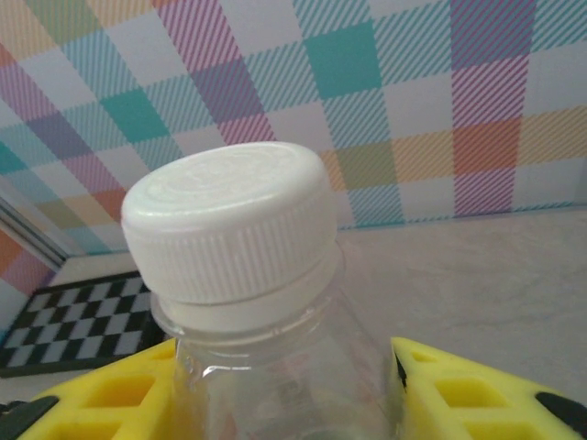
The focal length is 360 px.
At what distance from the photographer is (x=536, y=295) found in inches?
19.08

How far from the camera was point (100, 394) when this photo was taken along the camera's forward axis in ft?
0.224

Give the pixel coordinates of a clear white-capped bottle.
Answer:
(261, 275)

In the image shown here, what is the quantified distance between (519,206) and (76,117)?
76.7 centimetres

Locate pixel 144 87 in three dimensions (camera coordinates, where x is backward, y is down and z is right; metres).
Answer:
(-0.550, -0.205, -0.222)

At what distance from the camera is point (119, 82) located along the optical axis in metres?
0.550

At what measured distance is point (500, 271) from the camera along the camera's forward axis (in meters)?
0.525

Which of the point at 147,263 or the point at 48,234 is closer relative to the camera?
the point at 147,263

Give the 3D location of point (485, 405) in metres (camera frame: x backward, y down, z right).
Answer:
(-0.071, 0.036, 0.039)

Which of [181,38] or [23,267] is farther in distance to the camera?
[23,267]

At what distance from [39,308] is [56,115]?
1.320 feet

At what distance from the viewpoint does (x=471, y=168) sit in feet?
1.848

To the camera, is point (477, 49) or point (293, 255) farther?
point (477, 49)

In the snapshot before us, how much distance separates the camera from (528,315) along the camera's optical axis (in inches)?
18.54

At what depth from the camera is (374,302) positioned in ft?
1.826

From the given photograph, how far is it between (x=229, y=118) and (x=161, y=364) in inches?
20.95

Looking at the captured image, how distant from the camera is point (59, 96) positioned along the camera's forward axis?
58.6 centimetres

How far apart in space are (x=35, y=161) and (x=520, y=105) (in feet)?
2.779
